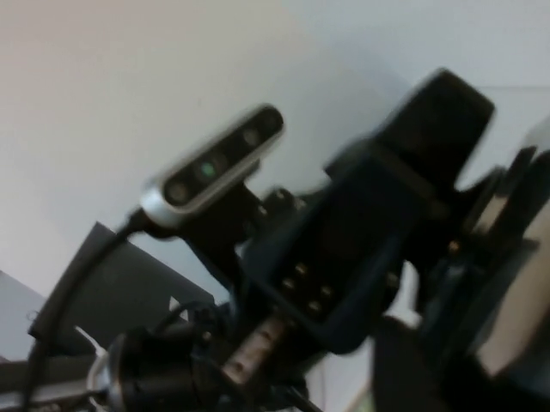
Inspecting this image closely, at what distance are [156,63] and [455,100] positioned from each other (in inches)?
39.72

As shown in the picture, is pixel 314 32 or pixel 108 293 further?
pixel 108 293

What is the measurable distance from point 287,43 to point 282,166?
0.275 m

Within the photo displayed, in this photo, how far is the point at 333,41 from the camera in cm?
102.1

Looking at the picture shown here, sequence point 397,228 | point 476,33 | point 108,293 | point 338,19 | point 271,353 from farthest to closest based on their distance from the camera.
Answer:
point 108,293 > point 338,19 > point 476,33 > point 271,353 > point 397,228

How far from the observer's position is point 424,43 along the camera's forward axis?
2.966 feet

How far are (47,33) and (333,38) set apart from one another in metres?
0.599

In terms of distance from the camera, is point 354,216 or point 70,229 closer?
point 354,216

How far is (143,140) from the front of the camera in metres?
1.213

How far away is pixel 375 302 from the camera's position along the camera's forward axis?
18.2 centimetres

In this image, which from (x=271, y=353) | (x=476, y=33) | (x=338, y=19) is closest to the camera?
(x=271, y=353)

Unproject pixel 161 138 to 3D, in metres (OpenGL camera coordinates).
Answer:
(-0.258, 0.181, -1.199)

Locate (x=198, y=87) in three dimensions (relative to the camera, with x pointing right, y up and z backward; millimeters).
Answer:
(-158, 277, -1107)

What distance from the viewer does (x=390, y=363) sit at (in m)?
0.094

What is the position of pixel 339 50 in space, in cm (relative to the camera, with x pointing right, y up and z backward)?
(13.1, 33.0, -103.3)

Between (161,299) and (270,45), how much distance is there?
68.6cm

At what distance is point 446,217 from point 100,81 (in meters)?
1.101

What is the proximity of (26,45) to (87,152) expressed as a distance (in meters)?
0.266

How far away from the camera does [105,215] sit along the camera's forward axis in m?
1.360

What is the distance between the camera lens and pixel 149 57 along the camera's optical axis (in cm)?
109.3

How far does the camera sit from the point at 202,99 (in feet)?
3.676

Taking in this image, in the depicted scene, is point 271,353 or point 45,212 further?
point 45,212

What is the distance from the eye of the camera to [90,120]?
1210 millimetres
